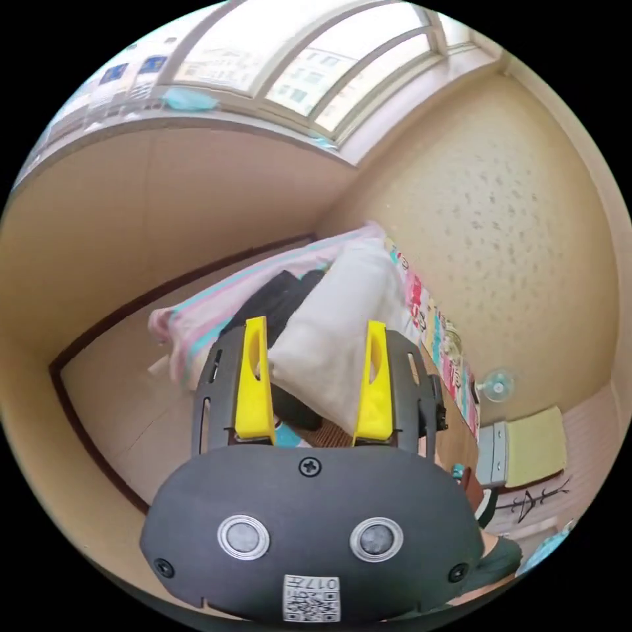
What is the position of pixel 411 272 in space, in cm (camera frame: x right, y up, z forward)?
(87.2, 47.2, 158.6)

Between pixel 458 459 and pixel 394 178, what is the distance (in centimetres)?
232.6

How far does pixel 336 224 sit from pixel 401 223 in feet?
2.13

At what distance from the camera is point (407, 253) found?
1603mm

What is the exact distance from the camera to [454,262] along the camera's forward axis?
1.41m

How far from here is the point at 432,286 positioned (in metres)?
1.63

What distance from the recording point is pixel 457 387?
50.78 inches

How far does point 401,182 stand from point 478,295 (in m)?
1.29

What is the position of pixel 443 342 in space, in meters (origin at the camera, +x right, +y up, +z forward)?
(1.103, -0.178, 1.430)

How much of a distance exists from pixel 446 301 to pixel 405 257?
0.62 m

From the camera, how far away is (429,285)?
164.6 cm

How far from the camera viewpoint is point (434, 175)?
3.644 ft

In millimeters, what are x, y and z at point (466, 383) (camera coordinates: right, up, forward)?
(1540, -636, 1517)

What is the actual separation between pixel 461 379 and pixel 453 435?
0.69 m

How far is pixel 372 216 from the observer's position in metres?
1.58

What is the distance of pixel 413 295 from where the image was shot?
1335 millimetres

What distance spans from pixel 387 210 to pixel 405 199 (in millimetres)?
206

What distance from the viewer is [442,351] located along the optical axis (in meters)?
1.34
